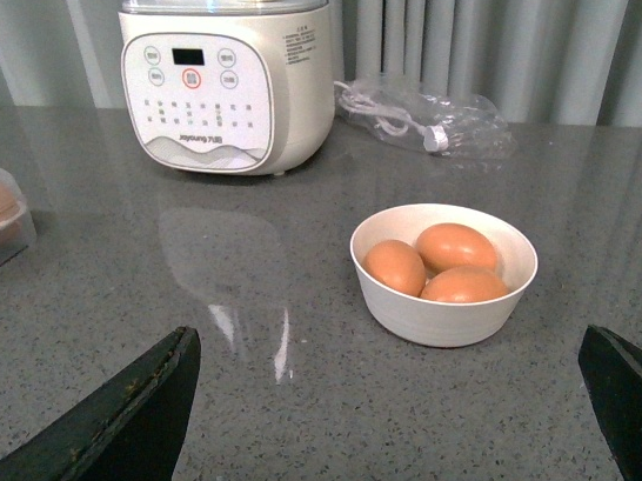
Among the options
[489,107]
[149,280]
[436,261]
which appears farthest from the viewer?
[489,107]

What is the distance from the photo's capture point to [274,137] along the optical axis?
452 millimetres

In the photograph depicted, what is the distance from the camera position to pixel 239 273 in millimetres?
363

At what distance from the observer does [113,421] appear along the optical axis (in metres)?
0.073

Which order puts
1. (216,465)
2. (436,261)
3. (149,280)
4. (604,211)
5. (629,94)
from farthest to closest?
(629,94) → (604,211) → (149,280) → (436,261) → (216,465)

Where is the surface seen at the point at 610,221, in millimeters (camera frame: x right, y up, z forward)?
(269, 17, 420)

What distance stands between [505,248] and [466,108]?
0.993ft

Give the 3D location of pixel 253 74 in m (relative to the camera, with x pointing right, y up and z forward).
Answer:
(-0.060, 0.149, 0.421)

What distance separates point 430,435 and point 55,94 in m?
0.826

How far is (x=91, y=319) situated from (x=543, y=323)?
0.997ft

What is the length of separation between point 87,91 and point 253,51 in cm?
49.9

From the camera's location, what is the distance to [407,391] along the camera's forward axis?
0.261m

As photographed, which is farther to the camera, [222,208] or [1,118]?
[1,118]

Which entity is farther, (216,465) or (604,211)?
(604,211)

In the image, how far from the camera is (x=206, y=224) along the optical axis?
16.94 inches

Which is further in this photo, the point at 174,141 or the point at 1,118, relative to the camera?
the point at 1,118

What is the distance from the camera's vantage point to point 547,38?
62.1 centimetres

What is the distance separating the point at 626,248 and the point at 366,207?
228mm

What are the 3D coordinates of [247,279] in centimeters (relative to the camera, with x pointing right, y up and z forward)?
(-5.5, -2.9, 35.6)

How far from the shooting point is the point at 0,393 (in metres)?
0.271

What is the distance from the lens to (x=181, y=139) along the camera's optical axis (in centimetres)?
46.7

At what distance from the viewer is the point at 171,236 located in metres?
0.412

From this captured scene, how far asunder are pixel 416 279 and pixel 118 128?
0.542m
